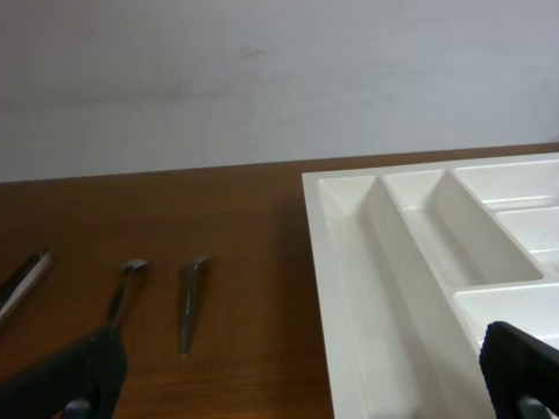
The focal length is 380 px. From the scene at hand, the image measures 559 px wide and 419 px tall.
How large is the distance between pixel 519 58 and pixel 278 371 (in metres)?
0.56

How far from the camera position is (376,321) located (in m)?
0.32

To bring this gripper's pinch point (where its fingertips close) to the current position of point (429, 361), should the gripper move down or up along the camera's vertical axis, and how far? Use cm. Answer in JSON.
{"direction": "down", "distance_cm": 8.1}

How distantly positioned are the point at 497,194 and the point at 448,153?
160 mm

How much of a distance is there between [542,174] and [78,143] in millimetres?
658

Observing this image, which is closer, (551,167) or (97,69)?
(551,167)

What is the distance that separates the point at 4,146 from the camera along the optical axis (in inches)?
24.01

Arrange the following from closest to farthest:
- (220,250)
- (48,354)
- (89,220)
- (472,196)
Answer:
(48,354) → (472,196) → (220,250) → (89,220)

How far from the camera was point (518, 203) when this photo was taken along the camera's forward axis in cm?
44.8

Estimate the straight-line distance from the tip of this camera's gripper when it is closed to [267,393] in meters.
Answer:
0.20

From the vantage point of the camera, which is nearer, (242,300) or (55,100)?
(242,300)

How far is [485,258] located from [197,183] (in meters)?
0.40

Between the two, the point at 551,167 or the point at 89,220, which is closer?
the point at 551,167

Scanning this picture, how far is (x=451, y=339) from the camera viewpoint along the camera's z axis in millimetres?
249

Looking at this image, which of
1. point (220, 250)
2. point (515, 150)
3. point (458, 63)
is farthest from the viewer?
point (515, 150)

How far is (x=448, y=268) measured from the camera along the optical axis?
36.1 centimetres

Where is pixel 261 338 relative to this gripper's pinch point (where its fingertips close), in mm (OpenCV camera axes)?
(-20, 71, 215)

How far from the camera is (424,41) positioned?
53.1 cm

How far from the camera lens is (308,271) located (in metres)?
0.38

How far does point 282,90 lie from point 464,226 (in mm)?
327

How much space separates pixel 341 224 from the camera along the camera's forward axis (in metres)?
0.45

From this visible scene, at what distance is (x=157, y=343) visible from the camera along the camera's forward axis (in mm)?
315

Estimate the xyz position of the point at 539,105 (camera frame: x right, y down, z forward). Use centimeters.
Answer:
(41.5, -16.6, 57.0)

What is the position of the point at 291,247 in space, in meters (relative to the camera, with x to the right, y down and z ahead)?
(0.014, 0.041, 0.413)

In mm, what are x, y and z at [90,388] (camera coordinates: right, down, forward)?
(-41, 39, 84)

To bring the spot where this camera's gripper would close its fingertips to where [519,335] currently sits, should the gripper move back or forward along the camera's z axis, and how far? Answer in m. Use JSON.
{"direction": "back", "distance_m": 0.017}

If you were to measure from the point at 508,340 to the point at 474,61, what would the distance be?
57.8 cm
